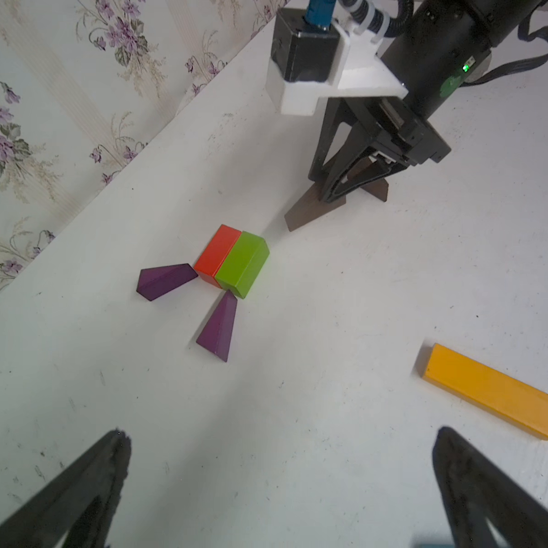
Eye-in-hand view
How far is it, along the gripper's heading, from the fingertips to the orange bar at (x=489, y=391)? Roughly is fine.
11 cm

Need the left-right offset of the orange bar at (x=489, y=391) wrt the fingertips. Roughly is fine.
Right: 16 cm

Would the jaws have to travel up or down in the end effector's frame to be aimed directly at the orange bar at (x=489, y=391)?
Down

